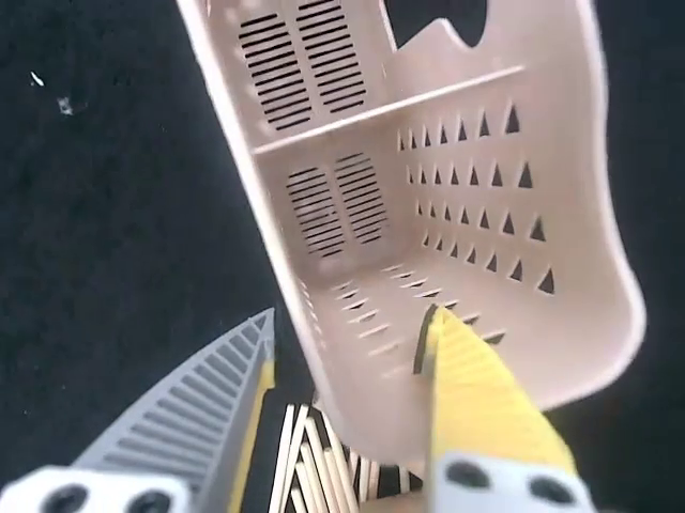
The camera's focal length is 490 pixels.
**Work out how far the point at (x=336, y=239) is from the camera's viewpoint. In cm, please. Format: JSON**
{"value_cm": 24.7}

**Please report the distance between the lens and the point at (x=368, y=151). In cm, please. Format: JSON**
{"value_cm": 24.4}

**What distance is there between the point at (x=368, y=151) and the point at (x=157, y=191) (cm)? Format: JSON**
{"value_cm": 10.7}

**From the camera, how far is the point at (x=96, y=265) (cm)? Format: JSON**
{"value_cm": 24.4}

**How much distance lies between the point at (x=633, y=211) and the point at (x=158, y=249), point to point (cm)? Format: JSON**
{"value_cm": 25.9}

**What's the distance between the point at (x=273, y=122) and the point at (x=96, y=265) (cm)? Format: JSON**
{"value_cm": 11.4}

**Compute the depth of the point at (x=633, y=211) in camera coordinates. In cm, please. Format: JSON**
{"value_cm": 27.5}

